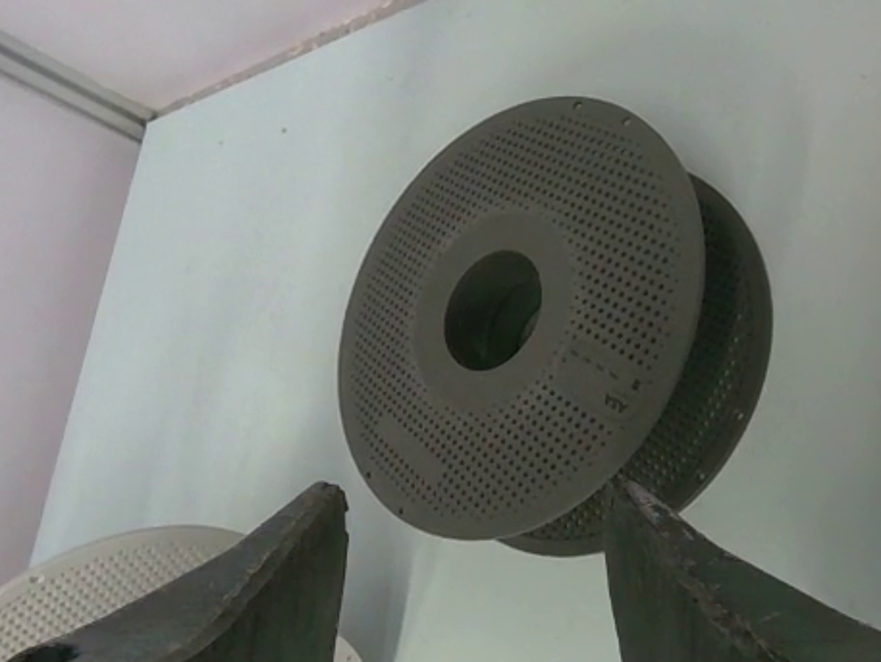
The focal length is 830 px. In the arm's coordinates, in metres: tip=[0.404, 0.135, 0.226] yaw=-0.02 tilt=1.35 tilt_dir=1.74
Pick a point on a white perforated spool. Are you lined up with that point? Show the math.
White perforated spool: pixel (114, 570)
Spot straight below the gripper: (857, 621)
Error right in the image ≈ -0.270 m
Error up in the image ≈ 0.032 m
Image right, in the arm's axes = (cos(yaw), sin(yaw)) = (cos(-0.02), sin(-0.02)) = (1.000, -0.020)
Image up, in the arm's axes = (-sin(yaw), cos(yaw)) = (0.020, 1.000)
Move = error right × image right + error up × image up = -0.270 × (1.000, -0.020) + 0.032 × (0.020, 1.000) = (-0.269, 0.037) m
New position = tip + move = (0.404, 0.135) + (-0.269, 0.037) = (0.135, 0.172) m
Distance to move = √((-0.269)² + 0.037²) = 0.272 m
Lined up (within 0.02 m)? 0.272 ≥ 0.02, so no
